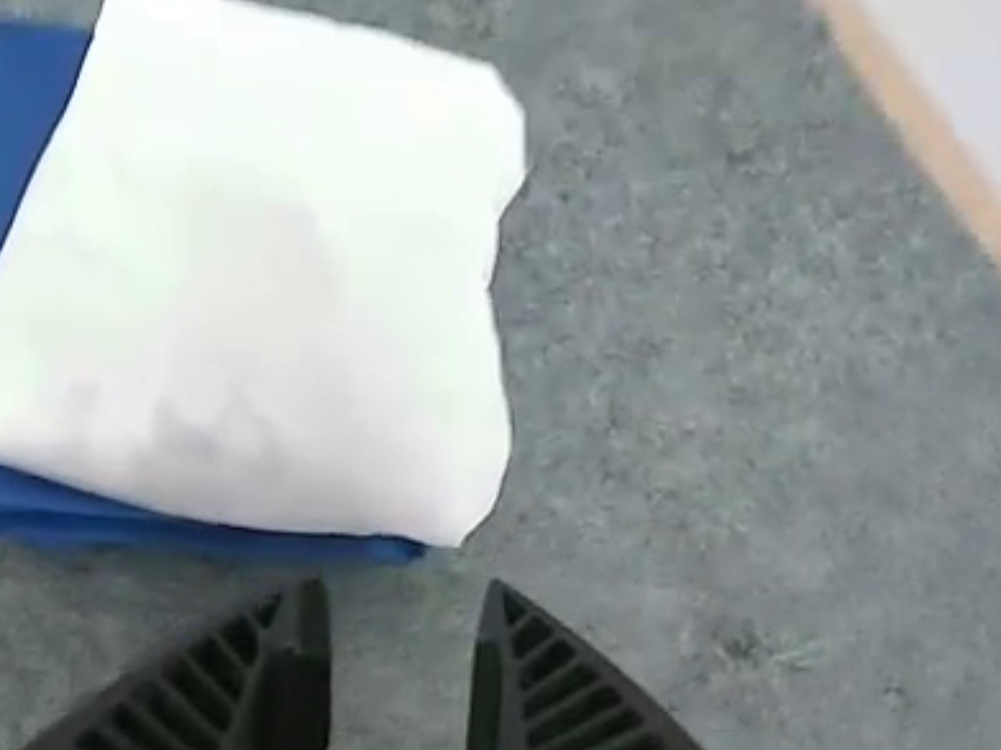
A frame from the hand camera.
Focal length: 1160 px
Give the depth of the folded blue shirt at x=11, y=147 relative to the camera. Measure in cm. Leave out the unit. 29.2
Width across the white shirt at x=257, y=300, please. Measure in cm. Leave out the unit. 12.1
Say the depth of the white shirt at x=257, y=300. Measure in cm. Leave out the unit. 27.9
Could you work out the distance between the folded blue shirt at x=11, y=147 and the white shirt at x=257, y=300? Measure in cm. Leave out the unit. 7.5
